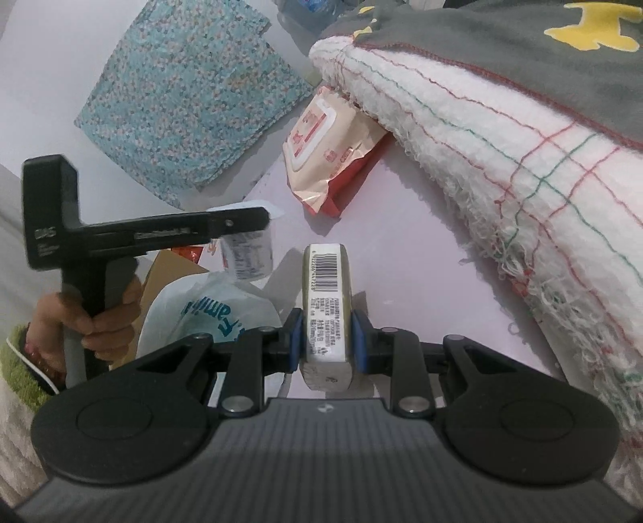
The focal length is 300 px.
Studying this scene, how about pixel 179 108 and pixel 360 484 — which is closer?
pixel 360 484

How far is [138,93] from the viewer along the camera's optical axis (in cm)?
132.3

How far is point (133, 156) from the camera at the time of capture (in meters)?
1.534

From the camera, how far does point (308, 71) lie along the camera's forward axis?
1448mm

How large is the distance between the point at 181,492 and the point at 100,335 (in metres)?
0.207

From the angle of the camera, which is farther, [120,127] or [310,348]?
[120,127]

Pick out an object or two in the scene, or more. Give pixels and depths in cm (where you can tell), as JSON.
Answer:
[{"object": "thick white towel", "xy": [482, 141]}, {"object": "cardboard box", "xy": [169, 266], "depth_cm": 47.2}, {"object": "tilted cup", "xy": [247, 254], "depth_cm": 21.1}, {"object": "pink table", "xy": [422, 282]}, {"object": "white plastic bag", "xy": [201, 310], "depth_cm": 26.4}]

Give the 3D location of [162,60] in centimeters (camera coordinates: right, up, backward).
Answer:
(-93.6, 108.8, -124.7)

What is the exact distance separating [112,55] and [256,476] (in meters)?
2.079

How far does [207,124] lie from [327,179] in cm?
156.3

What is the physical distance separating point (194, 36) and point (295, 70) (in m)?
0.623

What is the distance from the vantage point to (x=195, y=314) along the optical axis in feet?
0.866

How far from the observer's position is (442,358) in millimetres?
86

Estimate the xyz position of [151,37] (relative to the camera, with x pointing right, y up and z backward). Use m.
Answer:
(-0.997, 1.217, -1.144)

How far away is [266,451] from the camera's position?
0.148 ft

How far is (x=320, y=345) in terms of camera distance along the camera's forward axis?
0.118 m

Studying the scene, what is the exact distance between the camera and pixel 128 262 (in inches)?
7.32
